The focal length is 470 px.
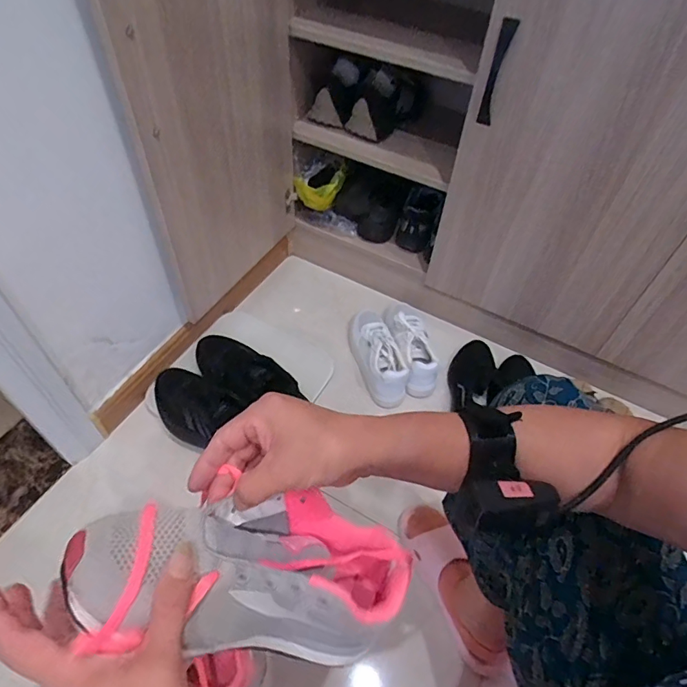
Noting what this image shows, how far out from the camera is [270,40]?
2.618 feet

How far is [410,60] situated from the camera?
2.503 feet

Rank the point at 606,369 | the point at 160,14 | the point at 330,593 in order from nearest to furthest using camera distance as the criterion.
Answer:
the point at 330,593
the point at 160,14
the point at 606,369

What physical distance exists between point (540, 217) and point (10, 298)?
0.829 meters

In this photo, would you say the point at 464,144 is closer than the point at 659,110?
No

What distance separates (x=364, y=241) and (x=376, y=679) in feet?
2.794

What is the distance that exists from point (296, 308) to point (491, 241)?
18.20 inches

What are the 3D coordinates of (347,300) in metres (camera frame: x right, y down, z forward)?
(0.011, -0.107, 1.158)

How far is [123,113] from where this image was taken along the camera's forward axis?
2.055ft

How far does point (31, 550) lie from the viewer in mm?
799

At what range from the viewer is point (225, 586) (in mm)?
299

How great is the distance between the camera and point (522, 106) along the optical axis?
2.321ft

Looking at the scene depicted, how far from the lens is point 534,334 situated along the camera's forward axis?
3.325ft

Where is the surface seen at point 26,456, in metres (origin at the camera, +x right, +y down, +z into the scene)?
(-0.582, 0.207, 0.873)

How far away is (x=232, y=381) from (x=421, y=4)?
76.3 centimetres

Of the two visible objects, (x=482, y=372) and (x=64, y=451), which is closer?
(x=64, y=451)

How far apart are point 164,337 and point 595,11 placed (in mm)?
891

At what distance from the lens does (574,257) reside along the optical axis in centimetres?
83.6

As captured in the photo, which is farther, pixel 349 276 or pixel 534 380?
pixel 349 276

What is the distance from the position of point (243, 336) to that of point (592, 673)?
2.672 ft

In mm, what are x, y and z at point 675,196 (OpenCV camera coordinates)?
(492, -218, 686)

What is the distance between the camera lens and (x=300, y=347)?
105.9cm

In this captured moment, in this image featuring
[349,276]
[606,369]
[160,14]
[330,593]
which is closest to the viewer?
[330,593]
